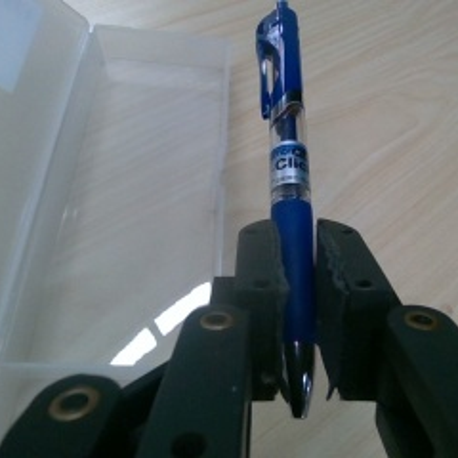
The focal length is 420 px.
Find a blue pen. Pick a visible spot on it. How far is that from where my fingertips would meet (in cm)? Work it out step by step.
Where the fingertips would meet: pixel (291, 256), depth ≈ 11.4 cm
Blue pen: pixel (277, 31), depth ≈ 14.9 cm
Forward = object depth - fingertip depth = 14.9 - 11.4 = 3.5 cm
Right of the fingertips ≈ -0.2 cm
Down from the fingertips ≈ -7.9 cm
Distance = √(forward² + right² + down²) = √(3.5² + (-0.2)² + (-7.9)²) = 8.6 cm
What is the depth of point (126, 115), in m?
0.21
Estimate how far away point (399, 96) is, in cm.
24.6
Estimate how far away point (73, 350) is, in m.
0.15
